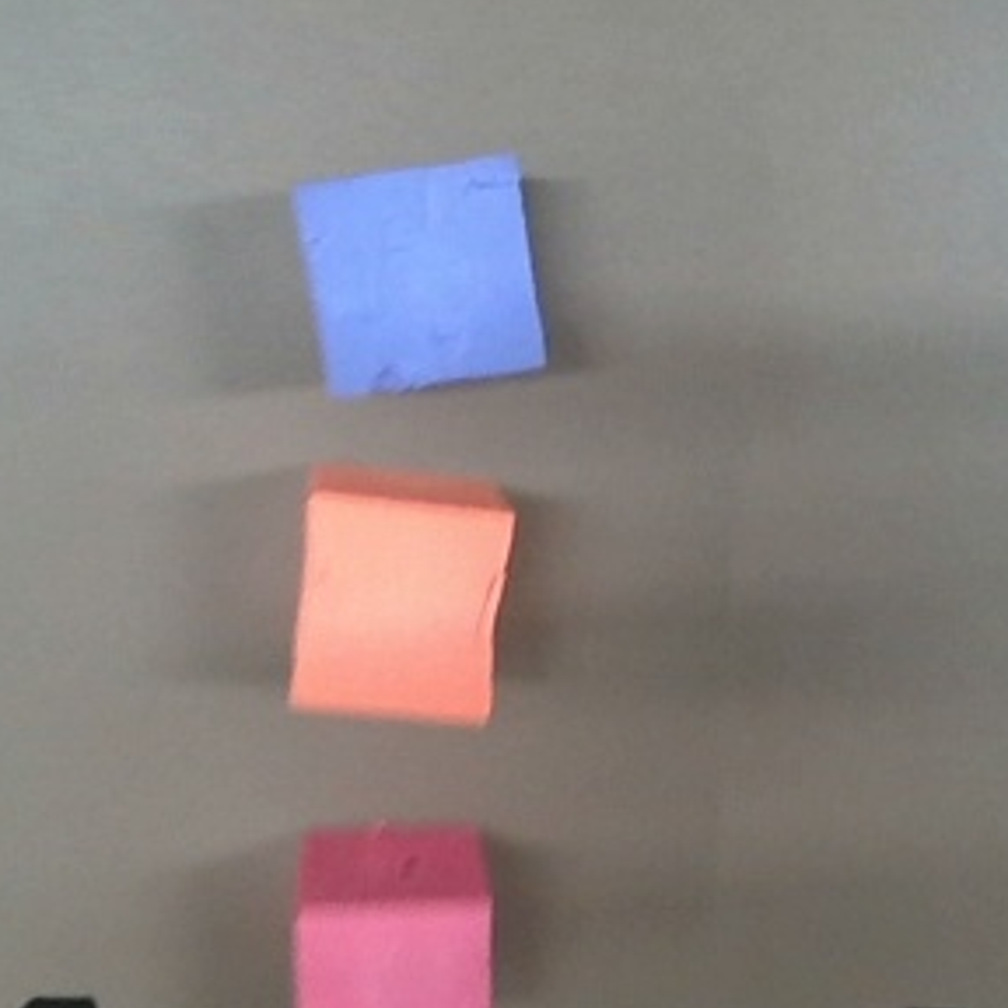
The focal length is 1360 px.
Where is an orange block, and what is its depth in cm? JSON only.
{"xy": [404, 544], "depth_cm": 39.8}
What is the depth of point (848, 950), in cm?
51.6
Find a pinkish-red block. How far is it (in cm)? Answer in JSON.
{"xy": [393, 901], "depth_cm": 42.3}
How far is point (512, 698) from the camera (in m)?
0.472
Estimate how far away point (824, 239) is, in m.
0.453
